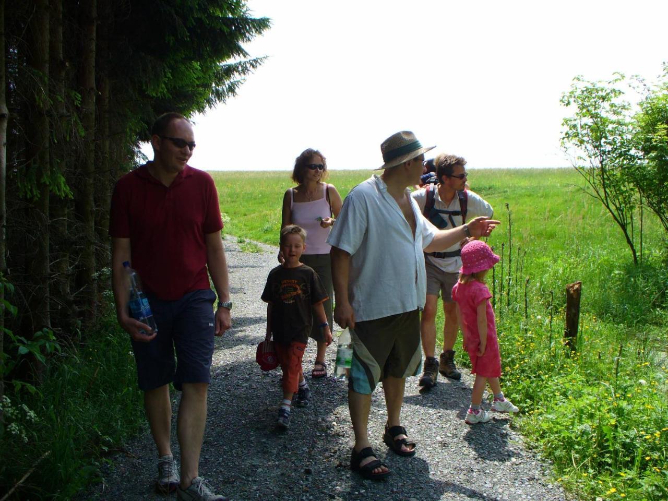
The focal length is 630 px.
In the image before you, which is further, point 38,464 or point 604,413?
point 604,413

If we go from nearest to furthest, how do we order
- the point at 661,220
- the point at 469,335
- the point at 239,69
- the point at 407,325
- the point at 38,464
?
the point at 38,464 < the point at 407,325 < the point at 469,335 < the point at 661,220 < the point at 239,69

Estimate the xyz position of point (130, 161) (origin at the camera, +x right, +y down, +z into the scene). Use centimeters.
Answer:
(-310, -136, 960)

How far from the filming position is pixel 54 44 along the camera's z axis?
6.07m

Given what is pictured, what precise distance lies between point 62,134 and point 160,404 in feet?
9.94

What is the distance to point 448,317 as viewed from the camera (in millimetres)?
6141

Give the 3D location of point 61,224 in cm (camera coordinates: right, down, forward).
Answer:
(-271, -26, 627)

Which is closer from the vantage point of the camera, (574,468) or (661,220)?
(574,468)

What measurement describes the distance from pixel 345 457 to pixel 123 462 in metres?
1.50

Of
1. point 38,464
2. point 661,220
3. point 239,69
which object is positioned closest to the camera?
point 38,464

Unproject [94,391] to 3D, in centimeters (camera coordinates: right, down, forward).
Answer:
(-201, 118, 529)

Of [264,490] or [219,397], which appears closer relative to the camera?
[264,490]

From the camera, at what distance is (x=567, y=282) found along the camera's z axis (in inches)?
436

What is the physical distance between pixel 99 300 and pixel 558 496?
230 inches

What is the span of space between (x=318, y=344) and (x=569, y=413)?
7.64 feet

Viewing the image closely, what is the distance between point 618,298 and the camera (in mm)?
10055

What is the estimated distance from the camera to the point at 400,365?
4.29 metres

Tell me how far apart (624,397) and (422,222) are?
82.1 inches

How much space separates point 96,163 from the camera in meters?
7.63

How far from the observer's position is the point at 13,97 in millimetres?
5281

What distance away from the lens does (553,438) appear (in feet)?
14.6

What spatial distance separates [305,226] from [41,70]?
8.49 feet

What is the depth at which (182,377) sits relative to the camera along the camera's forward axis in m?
3.64
